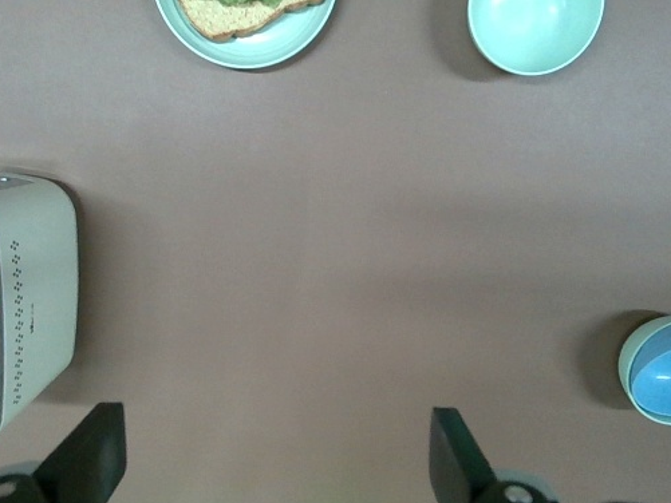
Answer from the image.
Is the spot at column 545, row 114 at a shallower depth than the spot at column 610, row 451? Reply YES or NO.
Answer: YES
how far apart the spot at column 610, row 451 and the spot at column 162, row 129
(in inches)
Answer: It comes to 27.4 in.
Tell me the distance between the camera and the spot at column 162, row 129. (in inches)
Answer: It's about 23.0 in away.
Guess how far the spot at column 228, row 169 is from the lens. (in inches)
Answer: Somewhere near 23.6 in.
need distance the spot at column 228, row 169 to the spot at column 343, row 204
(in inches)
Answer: I'd say 5.5 in.
